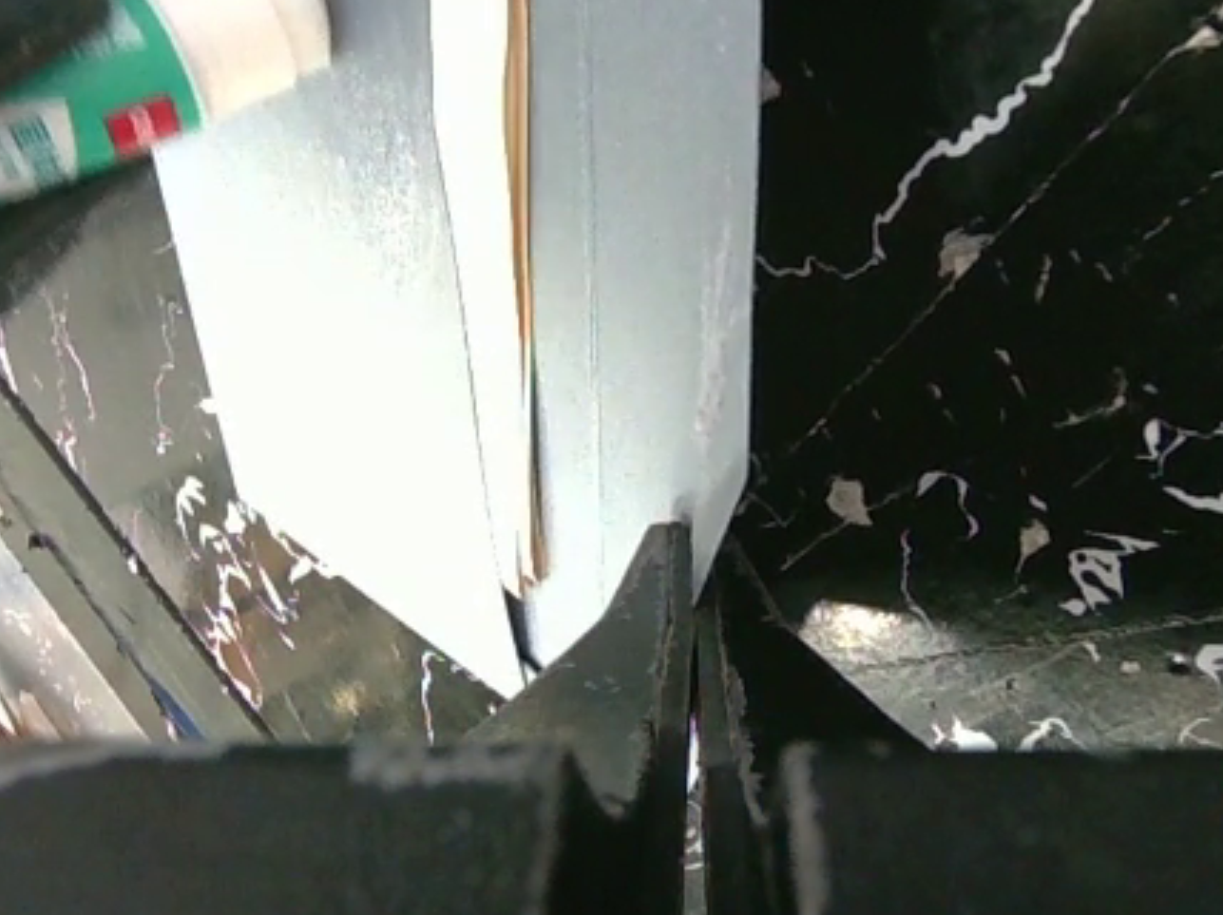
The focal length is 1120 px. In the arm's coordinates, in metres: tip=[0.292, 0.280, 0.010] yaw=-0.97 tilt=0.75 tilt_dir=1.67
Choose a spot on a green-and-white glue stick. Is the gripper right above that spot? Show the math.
Green-and-white glue stick: pixel (198, 44)
Where the gripper would land: (708, 539)
Error right in the image: about -0.061 m
Error up in the image: about 0.062 m
Image right, in the arm's axes = (cos(yaw), sin(yaw)) = (cos(-0.97), sin(-0.97)) = (0.565, -0.825)
Image up, in the arm's axes = (-sin(yaw), cos(yaw)) = (0.825, 0.565)
Move = error right * image right + error up * image up = -0.061 * (0.565, -0.825) + 0.062 * (0.825, 0.565) = (0.017, 0.085) m
Target = tip + move = (0.292, 0.280) + (0.017, 0.085) = (0.309, 0.365) m
Length of the move = sqrt(0.017^2 + 0.085^2) = 0.087 m
Lined up (within 0.02 m)? 0.087 >= 0.02, so no
